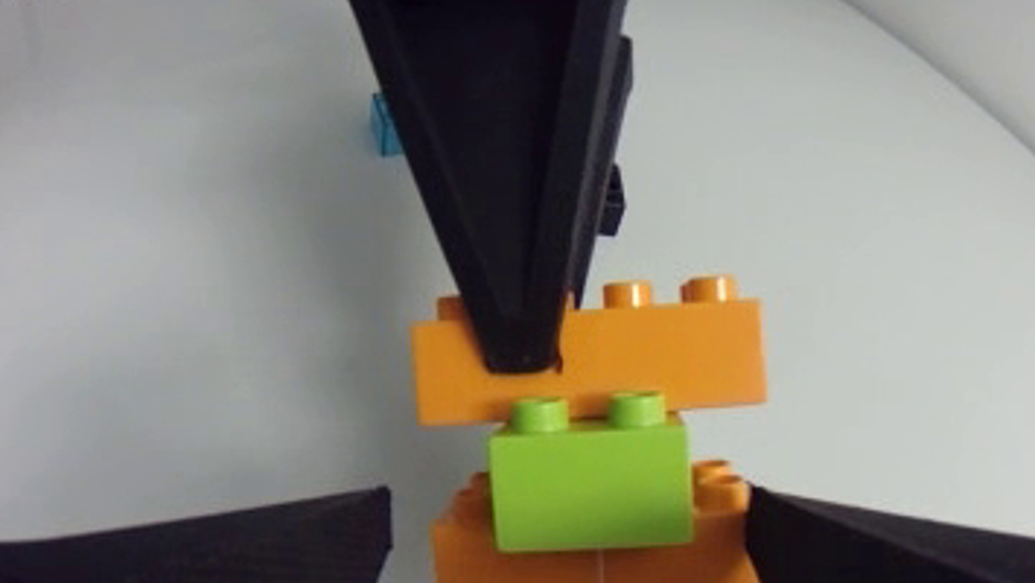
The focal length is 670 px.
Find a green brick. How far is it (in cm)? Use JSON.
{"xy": [590, 485], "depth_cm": 10.4}
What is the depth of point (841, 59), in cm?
53.6
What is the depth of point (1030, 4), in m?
0.496
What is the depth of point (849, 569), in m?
0.078
